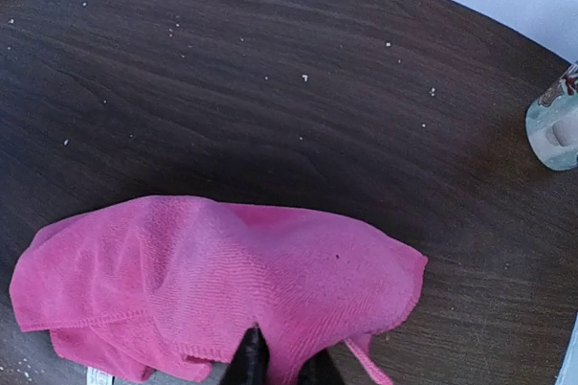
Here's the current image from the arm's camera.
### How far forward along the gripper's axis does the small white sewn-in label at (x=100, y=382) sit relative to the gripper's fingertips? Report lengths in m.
0.05 metres

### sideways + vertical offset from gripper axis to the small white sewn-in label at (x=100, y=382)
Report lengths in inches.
left by 6 inches, down by 6 inches

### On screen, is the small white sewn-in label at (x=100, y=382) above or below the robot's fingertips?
below

